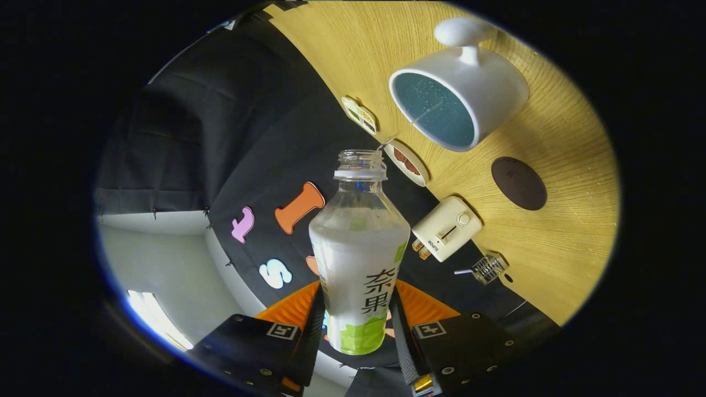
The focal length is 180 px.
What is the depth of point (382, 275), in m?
0.095
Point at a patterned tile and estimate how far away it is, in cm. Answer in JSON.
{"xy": [360, 116], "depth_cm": 51.4}
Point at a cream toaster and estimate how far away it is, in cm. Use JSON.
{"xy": [447, 229], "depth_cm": 39.3}
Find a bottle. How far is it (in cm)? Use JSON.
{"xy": [359, 259], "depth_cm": 8.7}
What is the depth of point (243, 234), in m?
1.023
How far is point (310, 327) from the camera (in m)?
0.076
